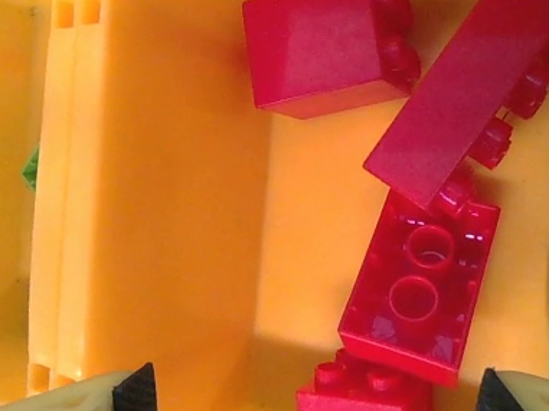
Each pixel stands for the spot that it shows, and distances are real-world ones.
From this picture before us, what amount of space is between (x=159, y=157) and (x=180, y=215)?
19mm

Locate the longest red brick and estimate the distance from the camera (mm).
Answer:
(477, 78), 130 mm

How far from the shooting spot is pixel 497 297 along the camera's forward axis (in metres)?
0.163

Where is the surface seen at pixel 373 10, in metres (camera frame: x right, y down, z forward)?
(0.026, -0.051, 0.146)

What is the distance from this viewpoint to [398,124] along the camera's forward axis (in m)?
0.135

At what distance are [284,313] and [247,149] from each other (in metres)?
0.058

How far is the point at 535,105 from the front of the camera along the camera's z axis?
5.41 inches

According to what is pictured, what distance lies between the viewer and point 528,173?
0.516 ft

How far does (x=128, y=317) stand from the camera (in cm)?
14.8

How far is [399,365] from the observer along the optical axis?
0.148m

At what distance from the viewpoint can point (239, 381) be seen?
19.9 cm

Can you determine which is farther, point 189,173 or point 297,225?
point 297,225

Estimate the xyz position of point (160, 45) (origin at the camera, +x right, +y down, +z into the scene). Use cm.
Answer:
(-2.9, -4.1, 14.4)

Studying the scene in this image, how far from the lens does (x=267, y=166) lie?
0.197 meters

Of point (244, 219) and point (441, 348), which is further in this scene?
point (244, 219)

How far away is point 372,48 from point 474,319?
0.279 feet

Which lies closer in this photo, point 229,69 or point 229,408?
point 229,69

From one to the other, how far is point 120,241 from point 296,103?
6.1 cm
